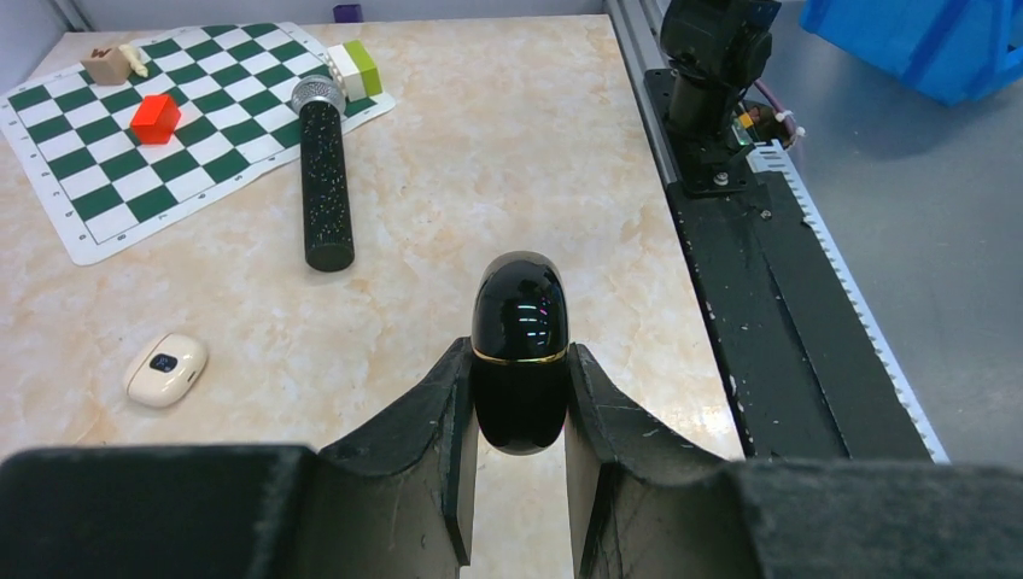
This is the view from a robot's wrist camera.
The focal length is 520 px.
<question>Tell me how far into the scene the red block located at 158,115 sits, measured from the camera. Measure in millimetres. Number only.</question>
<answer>527</answer>
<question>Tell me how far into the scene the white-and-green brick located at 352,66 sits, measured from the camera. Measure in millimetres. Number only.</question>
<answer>559</answer>
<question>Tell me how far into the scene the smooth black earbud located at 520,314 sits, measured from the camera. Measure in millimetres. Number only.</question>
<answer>116</answer>
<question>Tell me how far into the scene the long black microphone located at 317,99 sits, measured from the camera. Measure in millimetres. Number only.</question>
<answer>508</answer>
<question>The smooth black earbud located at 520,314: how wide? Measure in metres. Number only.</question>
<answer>0.021</answer>
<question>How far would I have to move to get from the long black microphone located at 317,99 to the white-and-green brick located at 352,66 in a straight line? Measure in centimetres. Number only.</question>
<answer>7.7</answer>
